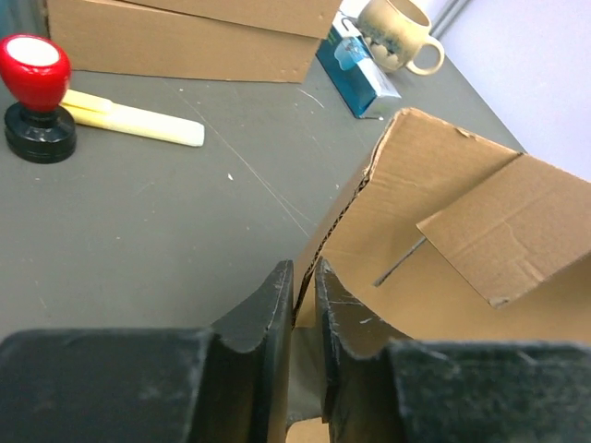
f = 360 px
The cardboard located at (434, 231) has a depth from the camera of 15.8 centimetres.
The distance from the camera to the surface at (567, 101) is 63.6 centimetres.
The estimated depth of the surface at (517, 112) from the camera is 70.3 centimetres.
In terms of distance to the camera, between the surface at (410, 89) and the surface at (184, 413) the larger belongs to the surface at (410, 89).
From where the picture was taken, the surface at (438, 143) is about 14.9 centimetres away.
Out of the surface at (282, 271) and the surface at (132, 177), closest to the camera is the surface at (282, 271).
